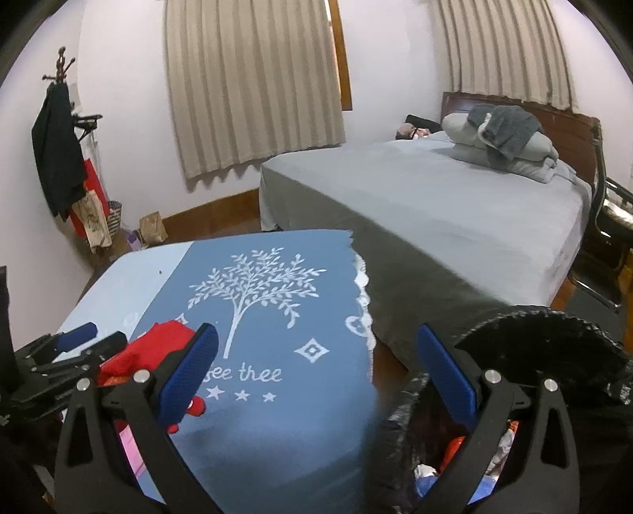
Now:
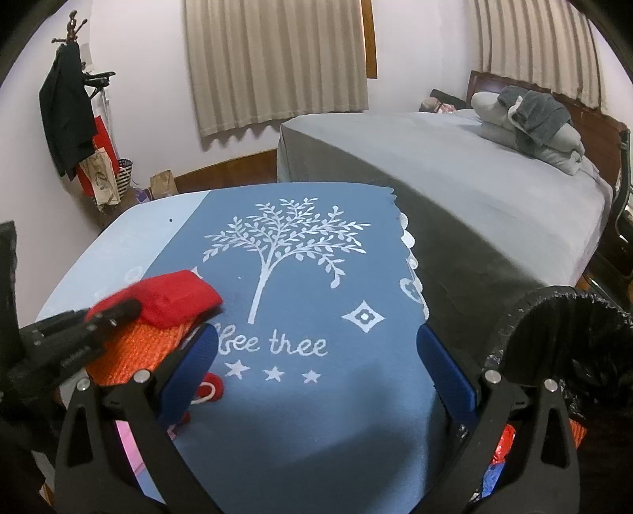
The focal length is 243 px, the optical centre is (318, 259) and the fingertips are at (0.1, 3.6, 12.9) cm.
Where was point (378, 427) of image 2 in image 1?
[320, 437]
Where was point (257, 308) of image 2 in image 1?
[230, 346]
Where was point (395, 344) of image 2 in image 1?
[336, 371]
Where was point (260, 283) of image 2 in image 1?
[233, 326]
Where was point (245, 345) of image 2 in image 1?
[221, 374]
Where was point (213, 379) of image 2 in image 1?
[198, 400]
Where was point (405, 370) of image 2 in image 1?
[344, 392]
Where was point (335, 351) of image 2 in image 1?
[288, 377]
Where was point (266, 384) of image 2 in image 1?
[236, 403]
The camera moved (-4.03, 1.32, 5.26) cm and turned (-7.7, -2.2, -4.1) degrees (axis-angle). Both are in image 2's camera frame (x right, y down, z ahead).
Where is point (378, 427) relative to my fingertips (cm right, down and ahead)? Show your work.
Same point in image 1: (320, 437)
Lens distortion: too large to triangulate
Depth: about 12.4 cm
Right of the camera: about 3.8 cm
Down from the camera: about 10.7 cm
Offset = (right, down, depth) - fingertips = (3.8, 10.7, 12.4) - (0.1, 3.6, 12.9) = (3.7, 7.1, -0.5) cm
If I closed now, would that point be between the fingertips? no
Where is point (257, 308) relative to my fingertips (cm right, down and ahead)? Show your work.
Same point in image 1: (230, 346)
Lens distortion: too large to triangulate
Depth: about 20.8 cm
Right of the camera: about -5.4 cm
Down from the camera: about 4.4 cm
Offset = (right, down, depth) - fingertips = (-5.4, 4.4, 20.8) - (0.1, 3.6, 12.9) = (-5.5, 0.8, 7.9) cm
If I closed now, would that point be between the fingertips? no
